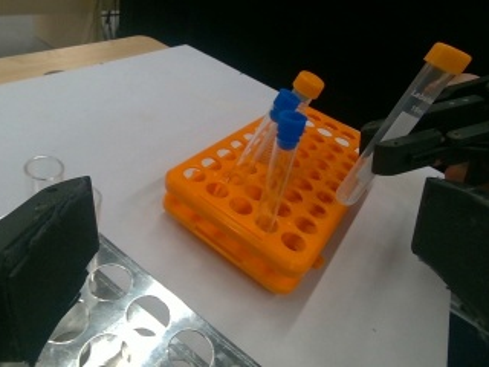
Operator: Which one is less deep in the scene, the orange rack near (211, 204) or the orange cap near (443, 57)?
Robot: The nearer one is the orange cap.
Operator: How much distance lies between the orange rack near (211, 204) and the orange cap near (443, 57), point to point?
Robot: Around 16.4 cm, point to point.
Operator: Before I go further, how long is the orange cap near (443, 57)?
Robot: I'd put the orange cap near (443, 57) at 2.0 cm.
